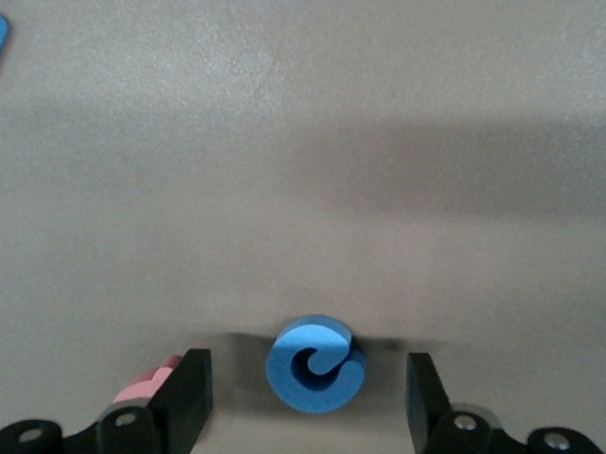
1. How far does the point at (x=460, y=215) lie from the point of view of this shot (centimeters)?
14.7cm from the camera.
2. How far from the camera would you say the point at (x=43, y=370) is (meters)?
That's 0.186m.
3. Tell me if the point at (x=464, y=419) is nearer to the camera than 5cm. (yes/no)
No.
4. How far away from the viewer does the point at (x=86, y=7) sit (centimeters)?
I'd say 15.1cm.
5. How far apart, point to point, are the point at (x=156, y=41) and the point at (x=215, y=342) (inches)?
Best guess: 4.1in.
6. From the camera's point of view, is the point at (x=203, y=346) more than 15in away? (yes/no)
No.
